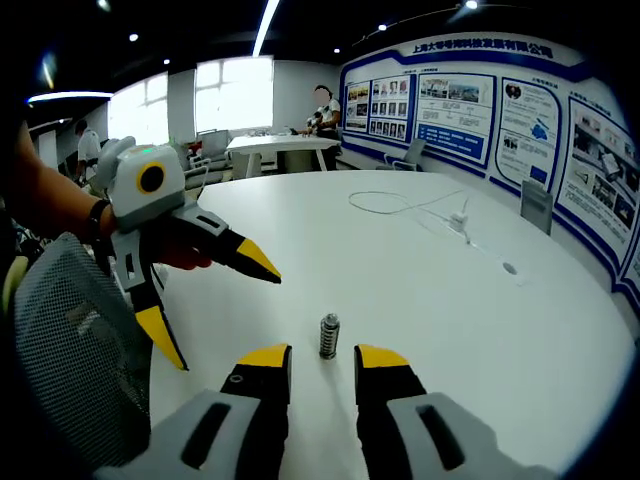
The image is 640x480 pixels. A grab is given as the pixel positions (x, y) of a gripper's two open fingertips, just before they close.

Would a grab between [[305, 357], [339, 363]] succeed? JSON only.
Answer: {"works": false, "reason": "misses"}

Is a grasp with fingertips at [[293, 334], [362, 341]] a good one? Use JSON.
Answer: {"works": true}

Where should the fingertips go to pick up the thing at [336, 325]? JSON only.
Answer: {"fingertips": [[312, 335], [344, 341]]}

